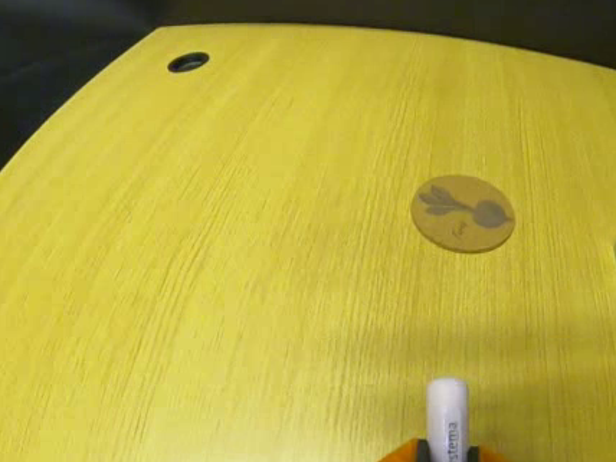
Q1. How far from the camera would you say the toothbrush at [446, 433] is?
1: 12.6 cm
2: 7.6 cm
A1. 1

Q2. Looking at this photo, would you say the round brown coaster at [462, 213] is nearer to the camera than the spot at [202, 327]?
1: Yes
2: No
A2. 2

Q3. Distance of the bare table at [182, 314] from the lens?
1: 16.9 cm
2: 29.6 cm
3: 91.5 cm
4: 52.1 cm
A3. 2

